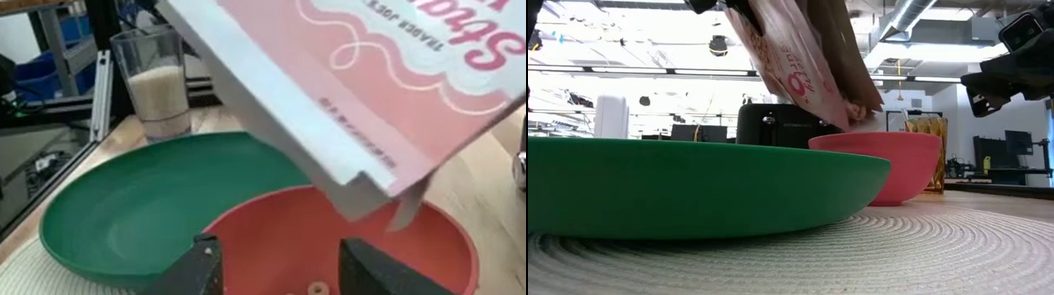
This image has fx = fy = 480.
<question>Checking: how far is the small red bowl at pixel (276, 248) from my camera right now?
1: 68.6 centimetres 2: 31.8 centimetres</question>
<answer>2</answer>
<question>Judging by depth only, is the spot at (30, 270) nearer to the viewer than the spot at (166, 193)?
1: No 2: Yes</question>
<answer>2</answer>
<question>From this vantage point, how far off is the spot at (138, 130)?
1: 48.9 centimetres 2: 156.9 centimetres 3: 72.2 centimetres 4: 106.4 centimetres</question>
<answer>3</answer>
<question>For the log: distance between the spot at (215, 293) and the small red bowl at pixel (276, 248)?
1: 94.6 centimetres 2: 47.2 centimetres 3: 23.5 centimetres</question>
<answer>3</answer>
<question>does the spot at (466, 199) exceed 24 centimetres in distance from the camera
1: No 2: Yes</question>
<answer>2</answer>
